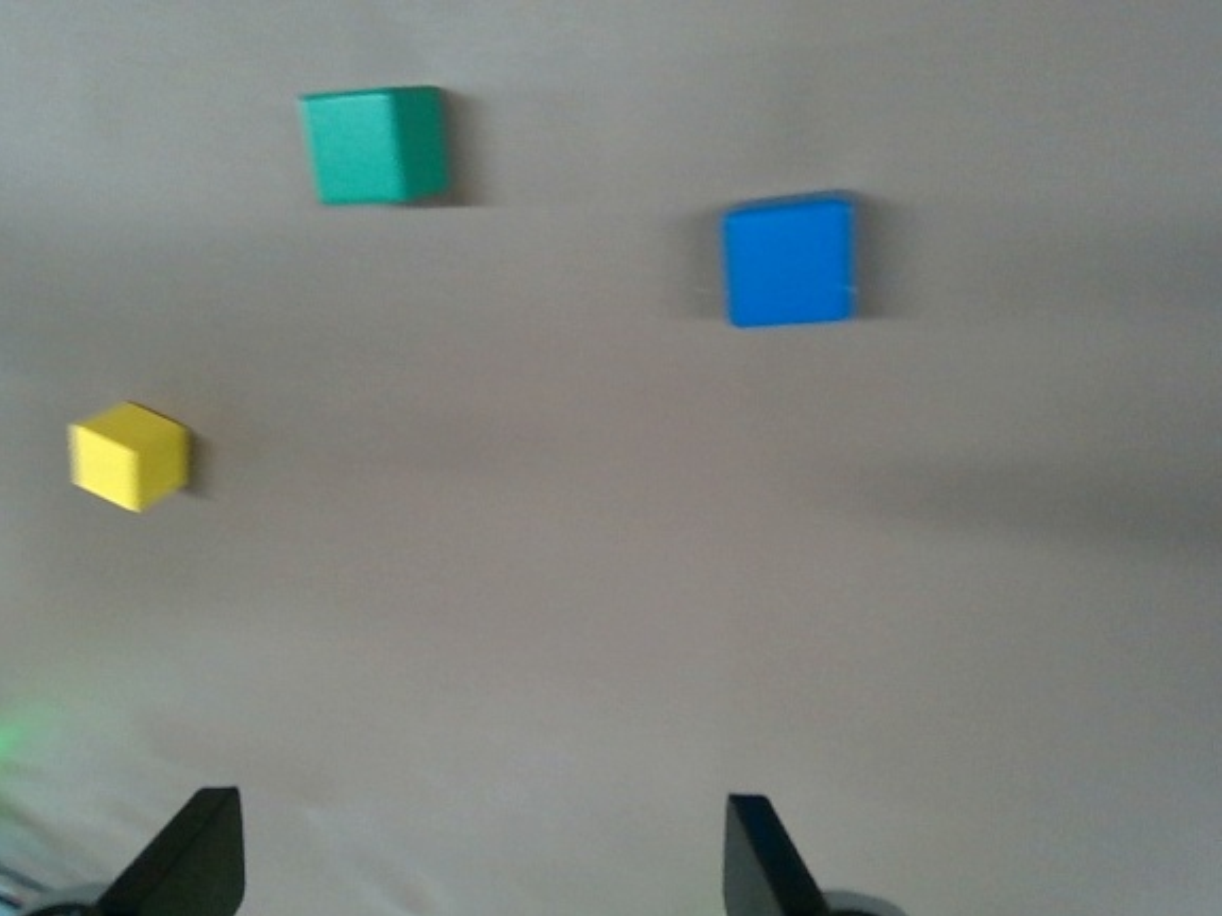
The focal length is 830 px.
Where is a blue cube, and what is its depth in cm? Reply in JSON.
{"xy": [789, 260], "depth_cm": 34.8}
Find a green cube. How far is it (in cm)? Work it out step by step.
Pixel: (375, 147)
Edges: (310, 153), (449, 141)
Span in the image = sqrt((449 - 310)^2 + (153 - 141)^2) = 140 px
Physical span: about 7.0 cm
Distance from the camera = focal length * physical span / span in the image = 830 * 7.0 / 140 = 41.5 cm
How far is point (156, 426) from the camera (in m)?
0.56
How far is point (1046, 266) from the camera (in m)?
0.35
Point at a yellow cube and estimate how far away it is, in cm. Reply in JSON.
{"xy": [130, 453], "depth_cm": 52.9}
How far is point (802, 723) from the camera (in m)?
0.50
